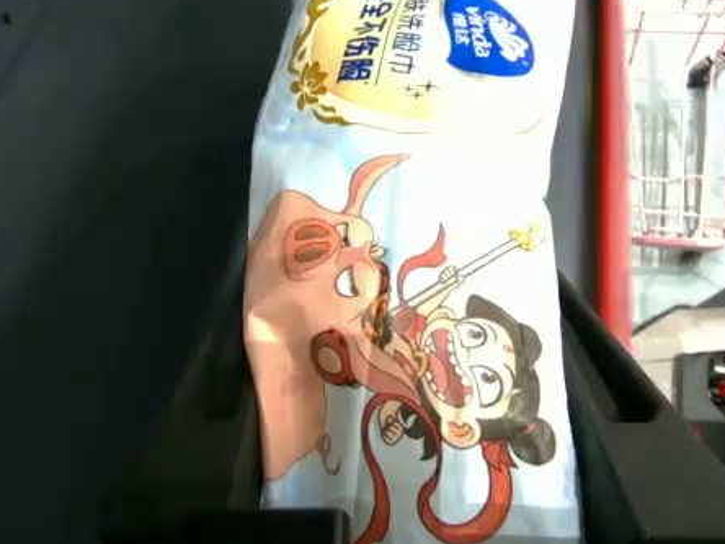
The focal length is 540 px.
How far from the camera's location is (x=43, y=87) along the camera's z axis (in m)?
0.272

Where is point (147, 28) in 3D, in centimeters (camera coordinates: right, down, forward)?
(-11.4, -12.8, 28.1)

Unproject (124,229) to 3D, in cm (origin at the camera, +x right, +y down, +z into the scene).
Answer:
(-10.8, -1.9, 24.0)

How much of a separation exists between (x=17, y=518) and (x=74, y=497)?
2.2 cm

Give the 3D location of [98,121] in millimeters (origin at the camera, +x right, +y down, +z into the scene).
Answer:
(-131, -75, 264)

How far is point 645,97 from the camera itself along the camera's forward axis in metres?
1.314

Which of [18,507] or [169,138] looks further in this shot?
[169,138]

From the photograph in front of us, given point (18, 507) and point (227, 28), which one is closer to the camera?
point (18, 507)

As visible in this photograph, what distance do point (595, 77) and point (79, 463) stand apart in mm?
273

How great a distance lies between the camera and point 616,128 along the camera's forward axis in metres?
0.232

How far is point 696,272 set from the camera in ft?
3.782

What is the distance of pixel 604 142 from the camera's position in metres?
0.231

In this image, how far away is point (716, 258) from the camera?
3.815ft

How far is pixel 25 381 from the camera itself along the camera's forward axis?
216 millimetres

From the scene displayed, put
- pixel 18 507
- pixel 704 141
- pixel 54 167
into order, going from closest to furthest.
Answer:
pixel 18 507
pixel 54 167
pixel 704 141

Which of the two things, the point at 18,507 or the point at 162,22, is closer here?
the point at 18,507

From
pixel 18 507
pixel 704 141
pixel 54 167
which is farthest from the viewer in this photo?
pixel 704 141

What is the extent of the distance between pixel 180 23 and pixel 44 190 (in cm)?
11.1

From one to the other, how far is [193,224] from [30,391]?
0.311 ft

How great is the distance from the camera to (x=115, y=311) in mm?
225

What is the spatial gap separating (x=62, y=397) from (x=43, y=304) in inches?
1.73

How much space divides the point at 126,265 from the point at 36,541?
0.111 metres

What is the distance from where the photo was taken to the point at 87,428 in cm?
20.7
